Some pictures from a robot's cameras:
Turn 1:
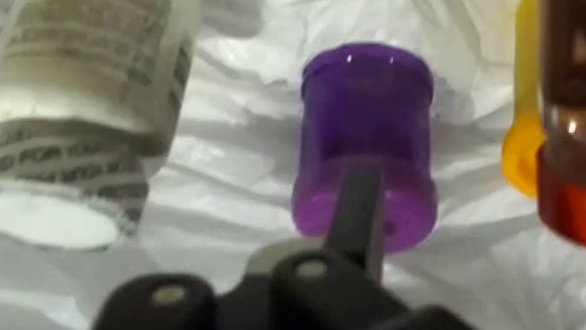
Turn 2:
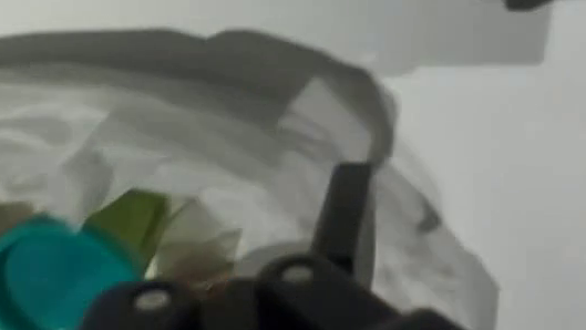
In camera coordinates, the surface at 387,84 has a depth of 28.7 cm.
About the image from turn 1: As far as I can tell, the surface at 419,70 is 26.2 cm from the camera.
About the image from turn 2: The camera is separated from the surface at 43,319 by 29.0 cm.
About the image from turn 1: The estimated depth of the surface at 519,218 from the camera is 31.4 cm.
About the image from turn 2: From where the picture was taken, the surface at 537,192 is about 30.8 cm away.
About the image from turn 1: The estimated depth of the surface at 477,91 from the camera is 26.7 cm.
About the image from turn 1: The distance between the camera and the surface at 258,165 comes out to 30.1 cm.
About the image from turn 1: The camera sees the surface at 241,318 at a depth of 11.8 cm.
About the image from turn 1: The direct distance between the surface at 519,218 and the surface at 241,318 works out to 21.8 cm.
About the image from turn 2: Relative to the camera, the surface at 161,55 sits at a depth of 29.0 cm.
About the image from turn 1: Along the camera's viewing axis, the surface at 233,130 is 29.3 cm out.
